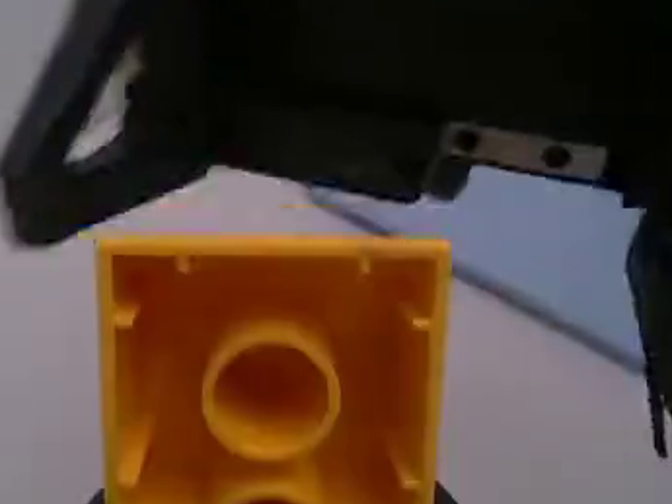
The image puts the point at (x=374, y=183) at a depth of 17 centimetres.
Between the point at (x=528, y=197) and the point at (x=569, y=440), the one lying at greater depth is the point at (x=528, y=197).
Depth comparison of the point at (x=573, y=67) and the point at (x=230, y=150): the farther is the point at (x=230, y=150).
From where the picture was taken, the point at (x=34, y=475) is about 36 centimetres away.
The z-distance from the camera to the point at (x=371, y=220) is 58 centimetres.
